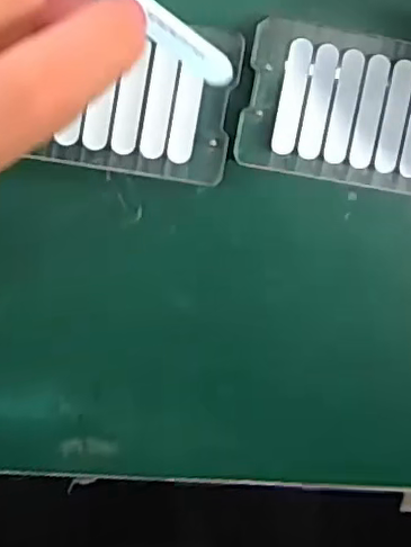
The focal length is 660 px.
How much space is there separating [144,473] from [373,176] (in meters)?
0.174

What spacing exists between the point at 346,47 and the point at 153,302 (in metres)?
0.144

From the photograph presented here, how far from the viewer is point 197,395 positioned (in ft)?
1.071

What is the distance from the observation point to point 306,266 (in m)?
0.314

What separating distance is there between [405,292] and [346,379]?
5.1cm

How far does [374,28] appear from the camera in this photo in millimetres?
279

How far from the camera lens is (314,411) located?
33.2 centimetres

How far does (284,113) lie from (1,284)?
0.145m

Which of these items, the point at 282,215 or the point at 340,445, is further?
the point at 340,445

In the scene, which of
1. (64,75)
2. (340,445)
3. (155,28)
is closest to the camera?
(64,75)

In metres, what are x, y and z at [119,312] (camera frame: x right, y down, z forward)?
(-0.038, 0.016, 0.315)

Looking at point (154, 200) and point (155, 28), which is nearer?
point (155, 28)

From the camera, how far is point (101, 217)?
0.303 meters

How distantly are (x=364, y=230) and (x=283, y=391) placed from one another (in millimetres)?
86

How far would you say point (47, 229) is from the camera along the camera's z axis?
30.3 centimetres

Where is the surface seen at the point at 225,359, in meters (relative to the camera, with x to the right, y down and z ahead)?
(0.010, 0.038, 0.322)

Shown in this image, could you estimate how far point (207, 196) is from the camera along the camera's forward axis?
0.301 metres

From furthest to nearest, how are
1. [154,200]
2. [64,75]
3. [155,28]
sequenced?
1. [154,200]
2. [155,28]
3. [64,75]

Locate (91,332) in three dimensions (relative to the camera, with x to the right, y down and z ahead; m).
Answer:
(-0.050, 0.024, 0.317)

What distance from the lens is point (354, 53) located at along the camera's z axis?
27.3cm

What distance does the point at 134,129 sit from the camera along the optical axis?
0.280 m

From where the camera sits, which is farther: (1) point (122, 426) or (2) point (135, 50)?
(1) point (122, 426)

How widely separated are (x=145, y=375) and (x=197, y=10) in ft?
0.549
